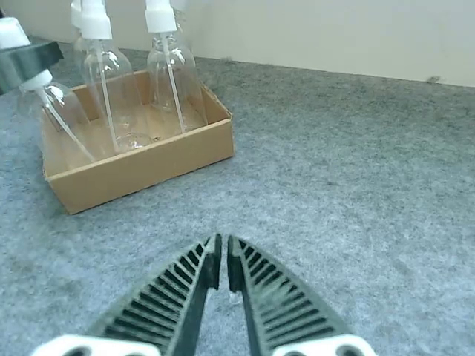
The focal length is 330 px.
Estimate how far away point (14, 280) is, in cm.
23.3
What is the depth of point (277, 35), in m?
0.430
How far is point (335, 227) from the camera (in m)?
0.248
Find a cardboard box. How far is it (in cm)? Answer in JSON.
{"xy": [93, 185], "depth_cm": 26.5}
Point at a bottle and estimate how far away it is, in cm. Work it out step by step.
Location: (107, 74)
Edges: (86, 84), (130, 66)
Apparent span = √((130 - 86)² + (84 - 66)²) = 48 px
Physical span ≈ 4.1 cm
Depth = focal length · physical span / apparent span = 330 · 4.1 / 48 = 28.2 cm
